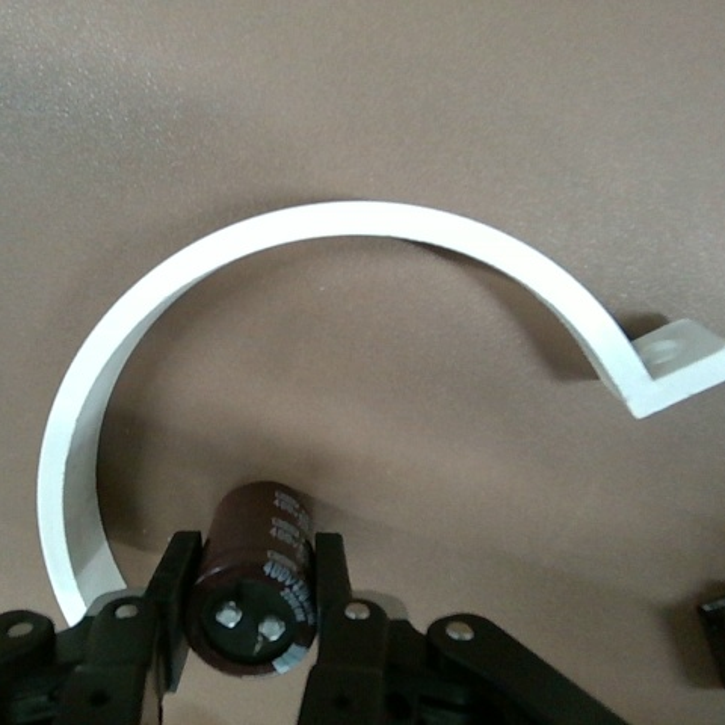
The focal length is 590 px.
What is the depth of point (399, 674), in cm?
10.7
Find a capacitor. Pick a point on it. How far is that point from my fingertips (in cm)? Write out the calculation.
Where the fingertips would meet: at (256, 590), depth ≈ 16.4 cm
Capacitor: at (252, 597), depth ≈ 12.5 cm
Forward = object depth - fingertip depth = 12.5 - 16.4 = -3.9 cm
Right of the fingertips ≈ 0.2 cm
Down from the fingertips ≈ -1.3 cm
Total distance = √(forward² + right² + down²) = √((-3.9)² + 0.2² + (-1.3)²) = 4.1 cm
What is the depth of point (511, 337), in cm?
15.3
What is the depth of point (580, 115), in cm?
13.9
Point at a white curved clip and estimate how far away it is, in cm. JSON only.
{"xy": [672, 363], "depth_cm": 12.9}
